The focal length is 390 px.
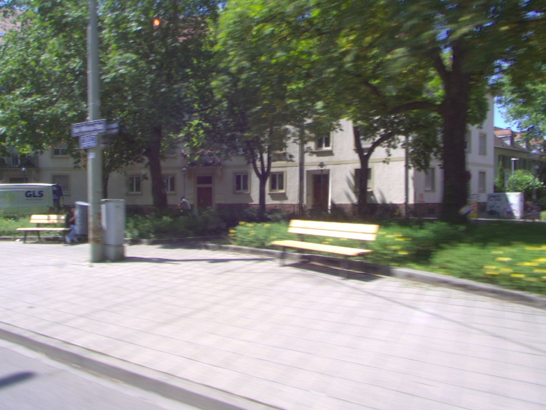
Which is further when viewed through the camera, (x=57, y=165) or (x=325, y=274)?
(x=57, y=165)

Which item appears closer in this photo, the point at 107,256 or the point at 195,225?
the point at 107,256

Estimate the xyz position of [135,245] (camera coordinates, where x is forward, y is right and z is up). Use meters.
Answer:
(11.09, -4.03, -1.12)

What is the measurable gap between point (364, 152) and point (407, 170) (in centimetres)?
318

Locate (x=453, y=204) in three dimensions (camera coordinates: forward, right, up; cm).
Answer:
(1064, 483, 1)

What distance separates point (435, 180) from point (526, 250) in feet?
76.8

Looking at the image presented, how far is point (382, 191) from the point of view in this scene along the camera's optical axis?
27.6 meters

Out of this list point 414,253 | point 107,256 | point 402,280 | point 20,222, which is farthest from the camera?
point 20,222

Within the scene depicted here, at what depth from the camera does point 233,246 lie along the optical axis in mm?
9593

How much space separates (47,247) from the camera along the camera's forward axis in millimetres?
10726

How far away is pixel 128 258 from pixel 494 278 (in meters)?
7.38

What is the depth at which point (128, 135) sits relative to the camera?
17.5 meters

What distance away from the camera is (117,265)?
8.10m

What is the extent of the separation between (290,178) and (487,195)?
1688 cm

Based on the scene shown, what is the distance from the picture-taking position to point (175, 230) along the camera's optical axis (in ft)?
38.9

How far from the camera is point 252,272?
714 cm

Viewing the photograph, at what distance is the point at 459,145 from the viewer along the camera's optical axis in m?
10.7

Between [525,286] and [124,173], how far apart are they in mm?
31894

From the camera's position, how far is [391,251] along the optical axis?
21.8 ft

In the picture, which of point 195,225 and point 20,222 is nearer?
point 195,225

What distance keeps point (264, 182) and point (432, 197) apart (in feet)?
39.1

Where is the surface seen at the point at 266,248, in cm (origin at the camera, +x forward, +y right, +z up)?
(897, -17, -98)

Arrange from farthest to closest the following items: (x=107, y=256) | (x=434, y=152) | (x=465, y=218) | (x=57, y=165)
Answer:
(x=57, y=165) > (x=434, y=152) > (x=465, y=218) > (x=107, y=256)
